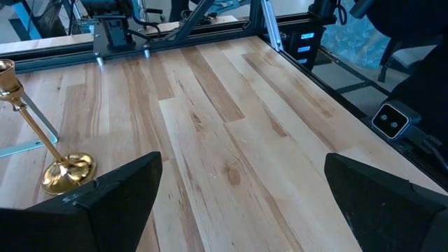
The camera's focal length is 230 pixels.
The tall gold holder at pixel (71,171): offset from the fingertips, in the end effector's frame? left by 21.6 cm; down by 10.1 cm; forward by 16.3 cm
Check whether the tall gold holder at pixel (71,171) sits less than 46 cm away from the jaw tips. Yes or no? yes
